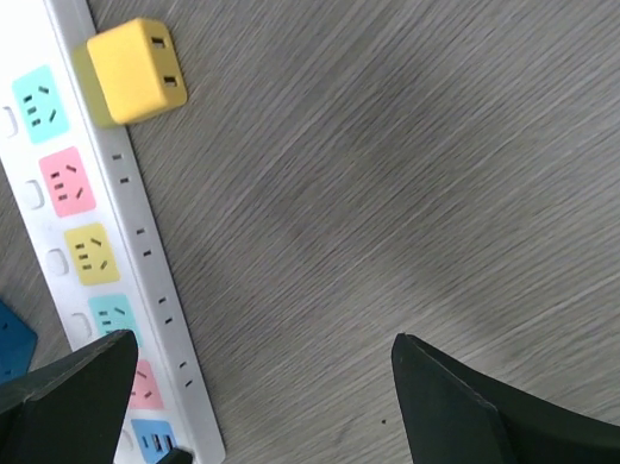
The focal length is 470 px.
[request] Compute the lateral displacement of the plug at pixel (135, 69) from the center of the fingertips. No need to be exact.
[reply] left 6 cm
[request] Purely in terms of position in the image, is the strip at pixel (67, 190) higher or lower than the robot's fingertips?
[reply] higher
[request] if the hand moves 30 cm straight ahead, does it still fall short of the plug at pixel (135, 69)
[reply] no
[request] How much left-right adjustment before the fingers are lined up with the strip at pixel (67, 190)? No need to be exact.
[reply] left 11 cm
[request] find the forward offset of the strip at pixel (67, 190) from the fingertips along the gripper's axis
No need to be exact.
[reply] 12 cm
